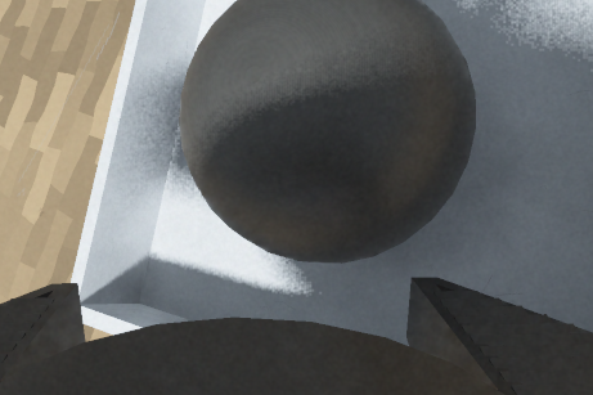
**Question:** Relative to the gripper's current aim, how far over and up or down is the ball at (327, 116)?
(A) right by 1.5 centimetres, up by 3.6 centimetres (B) right by 1.5 centimetres, down by 3.6 centimetres
**Answer:** A

**Question:** Relative to the gripper's current aim, how far over and up or down is the tray at (517, 4)?
(A) right by 7.0 centimetres, down by 5.0 centimetres (B) left by 7.0 centimetres, up by 5.0 centimetres (C) left by 7.0 centimetres, down by 5.0 centimetres (D) right by 7.0 centimetres, up by 5.0 centimetres
**Answer:** D

**Question:** Gripper pointing at the spot at pixel (548, 245) with under 3 centimetres of offset from its axis?
(A) Yes (B) No
**Answer:** B

